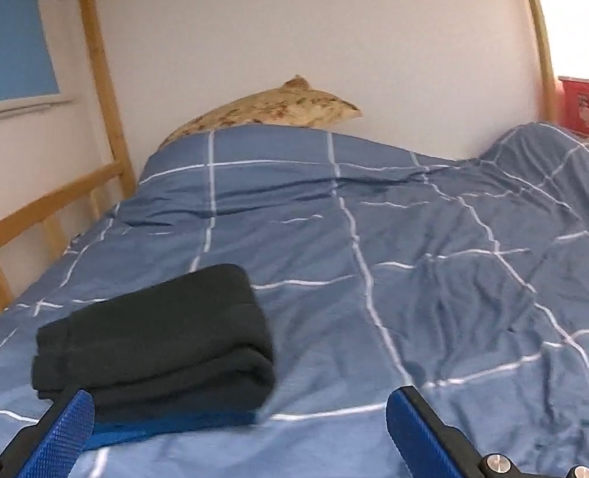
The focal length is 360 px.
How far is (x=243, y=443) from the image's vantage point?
315 mm

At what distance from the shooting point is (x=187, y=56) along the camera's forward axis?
1.236 metres

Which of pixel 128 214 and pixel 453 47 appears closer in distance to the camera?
pixel 128 214

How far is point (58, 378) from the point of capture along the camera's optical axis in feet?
0.950

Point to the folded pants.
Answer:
(156, 340)

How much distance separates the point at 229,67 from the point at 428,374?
1261mm

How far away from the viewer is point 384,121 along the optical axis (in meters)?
1.323

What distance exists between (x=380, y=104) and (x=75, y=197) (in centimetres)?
114.4

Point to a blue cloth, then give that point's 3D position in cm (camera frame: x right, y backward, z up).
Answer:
(174, 424), at (-12.3, -32.3, -19.4)

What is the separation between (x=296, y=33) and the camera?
1.211 meters

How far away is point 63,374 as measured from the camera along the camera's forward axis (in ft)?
0.957

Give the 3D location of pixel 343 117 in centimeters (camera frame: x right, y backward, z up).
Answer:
(15.3, -101.8, 36.4)

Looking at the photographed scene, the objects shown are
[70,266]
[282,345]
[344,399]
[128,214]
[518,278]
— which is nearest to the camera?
[344,399]

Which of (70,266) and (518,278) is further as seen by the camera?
(70,266)

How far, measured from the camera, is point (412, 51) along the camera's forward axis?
4.017 feet

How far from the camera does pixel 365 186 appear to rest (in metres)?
1.017

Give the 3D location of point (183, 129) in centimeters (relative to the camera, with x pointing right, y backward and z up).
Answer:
(-34.4, -108.0, 36.4)

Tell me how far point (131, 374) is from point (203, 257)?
16.81 inches

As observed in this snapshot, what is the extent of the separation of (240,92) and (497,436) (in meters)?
1.330
